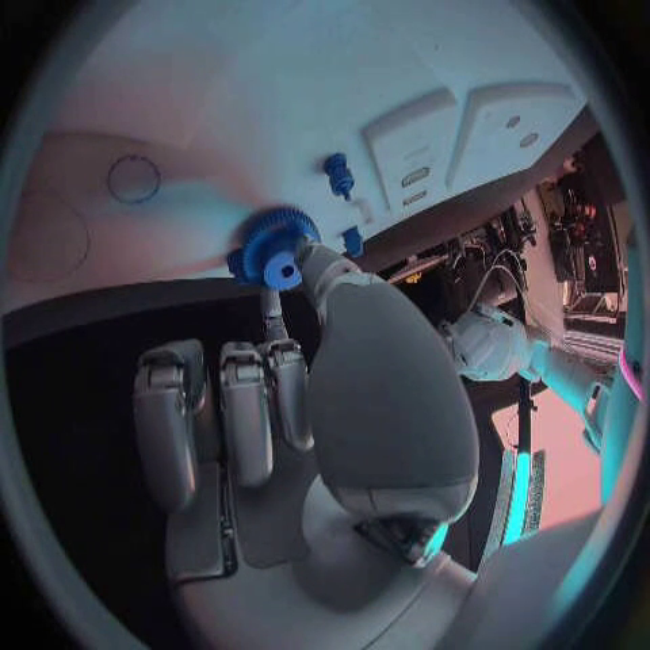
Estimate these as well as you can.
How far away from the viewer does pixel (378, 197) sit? ~14.6 cm
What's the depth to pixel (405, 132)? ~7.1 cm
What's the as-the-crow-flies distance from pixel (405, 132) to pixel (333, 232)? ~12.3 cm
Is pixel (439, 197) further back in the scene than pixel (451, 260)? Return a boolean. false
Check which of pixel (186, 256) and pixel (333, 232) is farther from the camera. pixel (333, 232)
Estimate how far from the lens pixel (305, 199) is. ~11.9 cm
